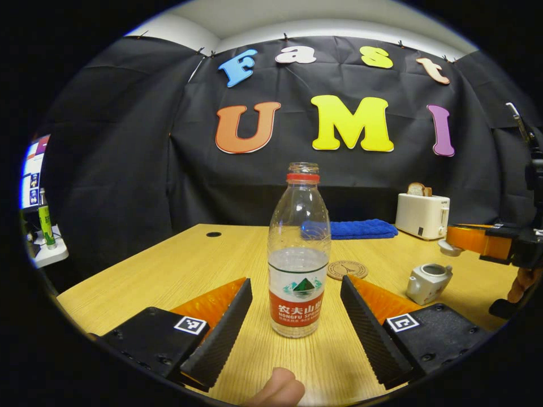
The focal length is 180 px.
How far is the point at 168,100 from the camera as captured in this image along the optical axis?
2.126ft

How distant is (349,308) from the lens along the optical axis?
0.349 ft

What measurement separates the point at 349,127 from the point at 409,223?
47.1cm

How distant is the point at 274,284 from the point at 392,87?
38.61 inches

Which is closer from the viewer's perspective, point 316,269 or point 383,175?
point 316,269

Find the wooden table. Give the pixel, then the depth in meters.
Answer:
(192, 266), 0.324 meters

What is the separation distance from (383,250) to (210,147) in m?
0.762

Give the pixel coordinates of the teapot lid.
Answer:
(448,247)

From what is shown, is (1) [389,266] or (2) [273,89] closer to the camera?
(1) [389,266]

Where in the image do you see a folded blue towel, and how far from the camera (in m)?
(359, 229), 0.525 m

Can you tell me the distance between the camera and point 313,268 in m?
0.131

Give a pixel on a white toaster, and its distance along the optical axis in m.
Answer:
[422,215], 0.415 m

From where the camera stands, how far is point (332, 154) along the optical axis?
631mm

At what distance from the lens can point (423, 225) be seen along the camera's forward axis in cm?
41.0

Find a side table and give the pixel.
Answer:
(44,251)

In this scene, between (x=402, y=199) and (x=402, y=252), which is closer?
(x=402, y=252)

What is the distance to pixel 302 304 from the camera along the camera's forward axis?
0.136 metres

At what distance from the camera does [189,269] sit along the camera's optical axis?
1.017ft

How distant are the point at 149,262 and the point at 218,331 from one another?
0.351m

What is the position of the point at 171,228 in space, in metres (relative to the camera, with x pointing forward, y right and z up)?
(0.735, -0.466, -0.123)

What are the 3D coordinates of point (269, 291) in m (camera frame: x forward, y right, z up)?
(0.153, -0.005, -0.094)

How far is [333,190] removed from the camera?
0.628 meters

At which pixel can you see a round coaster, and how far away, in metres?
(347, 269), 0.299 metres
